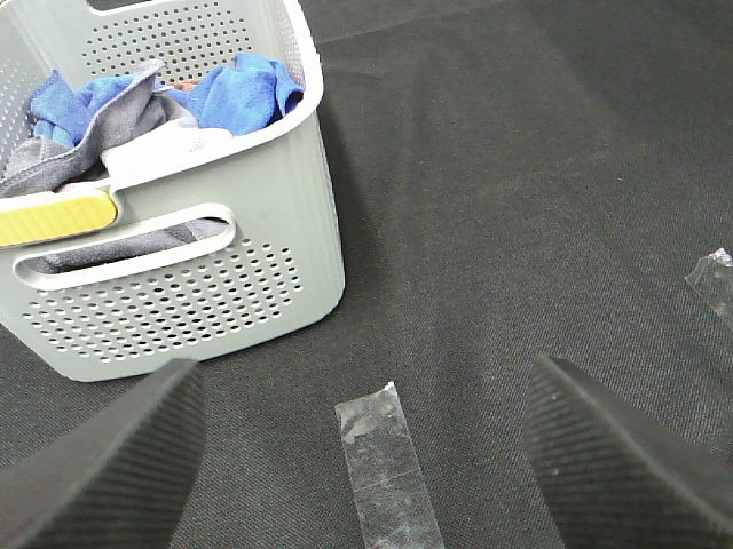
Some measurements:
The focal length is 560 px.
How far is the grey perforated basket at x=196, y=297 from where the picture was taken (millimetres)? 366 millimetres
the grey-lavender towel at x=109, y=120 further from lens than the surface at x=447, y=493 yes
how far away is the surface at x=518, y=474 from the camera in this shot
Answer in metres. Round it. 0.35 metres
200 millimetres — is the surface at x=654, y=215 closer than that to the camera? no
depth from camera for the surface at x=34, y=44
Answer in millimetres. 547 millimetres
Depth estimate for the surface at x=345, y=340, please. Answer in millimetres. 423 millimetres
